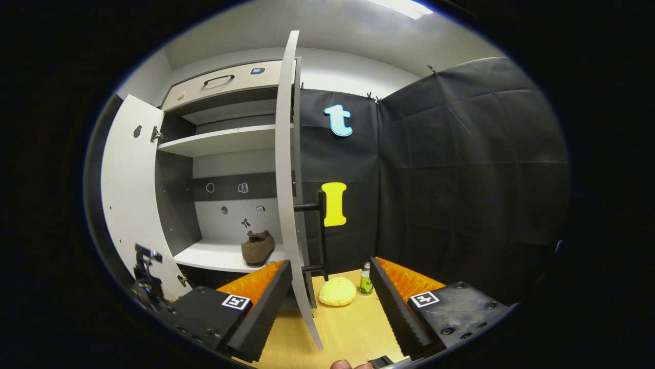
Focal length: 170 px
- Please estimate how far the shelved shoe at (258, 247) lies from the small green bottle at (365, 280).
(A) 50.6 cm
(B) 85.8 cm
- A
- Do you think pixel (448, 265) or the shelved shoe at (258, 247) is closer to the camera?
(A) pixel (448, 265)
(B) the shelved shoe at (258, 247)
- B
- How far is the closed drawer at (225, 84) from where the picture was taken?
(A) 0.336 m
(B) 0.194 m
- A
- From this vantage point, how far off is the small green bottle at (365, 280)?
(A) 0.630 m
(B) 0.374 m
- A
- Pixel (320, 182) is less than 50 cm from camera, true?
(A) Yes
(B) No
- B
